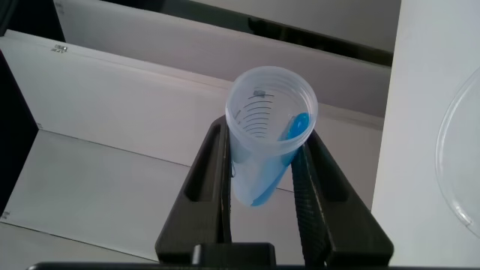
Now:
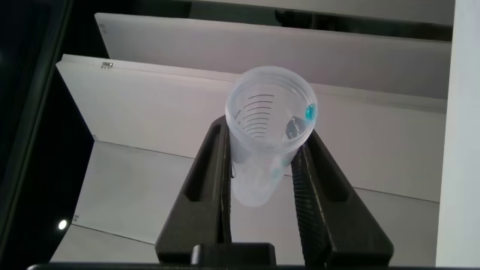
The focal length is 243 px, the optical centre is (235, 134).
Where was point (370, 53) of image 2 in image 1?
[330, 70]
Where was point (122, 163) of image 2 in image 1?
[70, 156]
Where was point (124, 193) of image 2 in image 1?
[70, 189]
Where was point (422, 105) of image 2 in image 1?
[371, 123]
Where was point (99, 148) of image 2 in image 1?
[43, 139]
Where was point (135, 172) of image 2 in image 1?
[84, 168]
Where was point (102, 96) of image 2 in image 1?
[52, 81]
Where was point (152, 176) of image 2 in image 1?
[103, 173]
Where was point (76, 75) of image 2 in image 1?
[22, 55]
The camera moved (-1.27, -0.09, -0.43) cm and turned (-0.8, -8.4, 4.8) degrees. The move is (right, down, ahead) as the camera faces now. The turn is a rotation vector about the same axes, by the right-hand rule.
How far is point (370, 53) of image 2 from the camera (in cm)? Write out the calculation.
Match in image 1: (330, 70)
Lens distortion: small
Corrected for the turn = (330, 70) rotated by (0.8, 8.4, -4.8) degrees = (368, 52)
Parallax in x = 368 - 370 = -2 px, too small to triangulate
Estimated depth ≈ 89.6 cm
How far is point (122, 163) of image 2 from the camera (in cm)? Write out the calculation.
Match in image 1: (70, 156)
Lens distortion: small
Corrected for the turn = (70, 156) rotated by (0.8, 8.4, -4.8) degrees = (120, 162)
Parallax in x = 120 - 122 = -2 px, too small to triangulate
Estimated depth ≈ 116.2 cm
